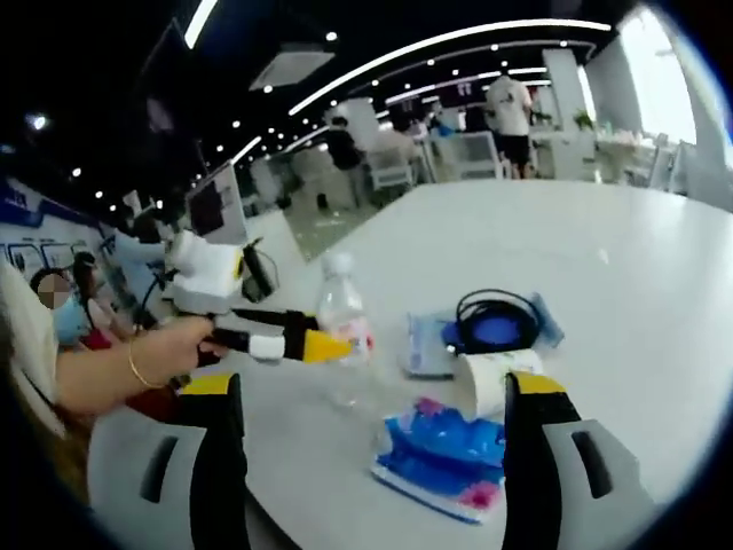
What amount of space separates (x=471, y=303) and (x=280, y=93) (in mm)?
4340

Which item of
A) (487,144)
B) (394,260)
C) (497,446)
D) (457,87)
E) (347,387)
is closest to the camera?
(497,446)

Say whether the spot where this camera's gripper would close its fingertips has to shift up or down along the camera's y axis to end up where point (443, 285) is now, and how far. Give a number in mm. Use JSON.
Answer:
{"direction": "up", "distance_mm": 29}

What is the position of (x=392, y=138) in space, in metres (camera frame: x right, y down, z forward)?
(0.261, -1.652, 2.692)

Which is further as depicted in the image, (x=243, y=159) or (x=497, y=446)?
(x=243, y=159)

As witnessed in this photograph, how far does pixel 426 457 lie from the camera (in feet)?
0.565

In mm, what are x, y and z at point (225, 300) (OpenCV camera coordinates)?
(-129, 26, 185)

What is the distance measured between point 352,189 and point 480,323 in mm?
3654

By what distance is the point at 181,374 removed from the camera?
0.575 ft

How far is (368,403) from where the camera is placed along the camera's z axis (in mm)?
271

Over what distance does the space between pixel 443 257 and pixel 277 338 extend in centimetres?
40.3

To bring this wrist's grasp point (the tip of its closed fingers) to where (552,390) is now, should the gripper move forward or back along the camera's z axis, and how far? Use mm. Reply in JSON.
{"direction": "back", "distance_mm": 58}

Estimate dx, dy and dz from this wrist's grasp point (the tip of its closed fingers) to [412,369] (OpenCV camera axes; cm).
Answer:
(4.2, 7.0, 16.1)

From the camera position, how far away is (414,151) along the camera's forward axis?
9.566ft

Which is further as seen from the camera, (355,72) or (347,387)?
(355,72)

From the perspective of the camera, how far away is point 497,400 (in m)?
0.177

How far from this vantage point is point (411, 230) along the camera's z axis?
690 mm

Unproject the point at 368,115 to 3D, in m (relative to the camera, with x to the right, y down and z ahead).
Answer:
(-0.047, -2.428, 3.228)

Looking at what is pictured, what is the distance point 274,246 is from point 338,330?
1895mm

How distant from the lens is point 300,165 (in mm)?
4114

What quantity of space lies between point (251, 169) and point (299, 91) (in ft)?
5.703

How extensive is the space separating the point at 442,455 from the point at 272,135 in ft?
16.725

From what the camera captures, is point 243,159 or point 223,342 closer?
point 223,342

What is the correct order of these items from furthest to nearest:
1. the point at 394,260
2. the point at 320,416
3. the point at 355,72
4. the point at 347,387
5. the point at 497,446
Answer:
the point at 355,72 → the point at 394,260 → the point at 347,387 → the point at 320,416 → the point at 497,446

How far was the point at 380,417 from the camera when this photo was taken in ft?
0.818

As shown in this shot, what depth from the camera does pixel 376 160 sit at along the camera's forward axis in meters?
2.893

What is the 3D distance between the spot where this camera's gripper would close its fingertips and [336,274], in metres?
0.128
